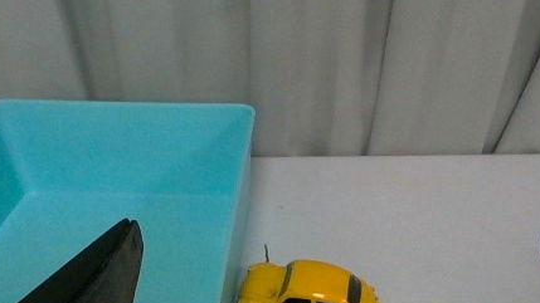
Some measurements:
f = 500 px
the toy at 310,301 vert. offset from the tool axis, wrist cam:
21.9 centimetres down
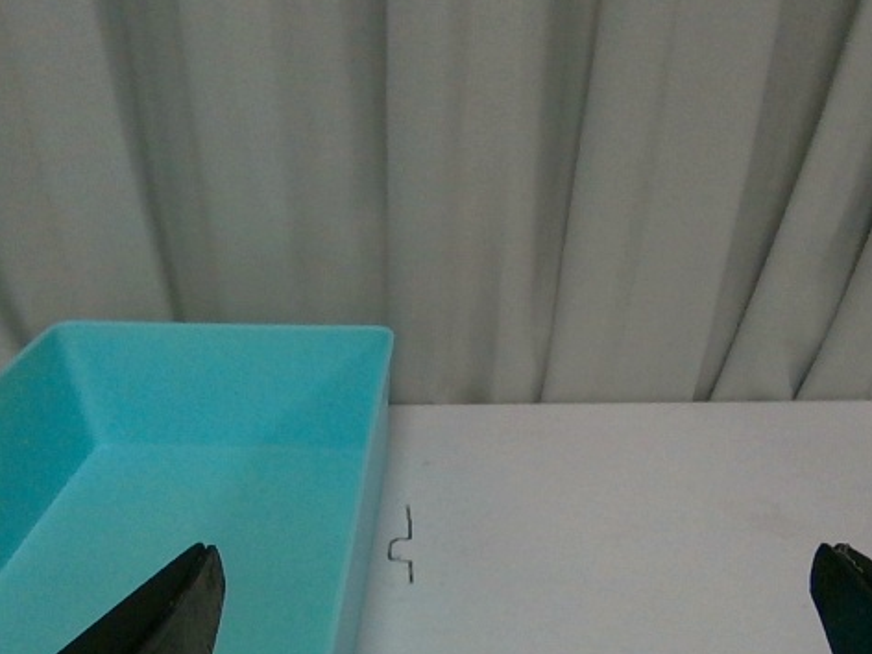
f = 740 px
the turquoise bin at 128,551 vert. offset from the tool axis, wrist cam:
24.3 centimetres down
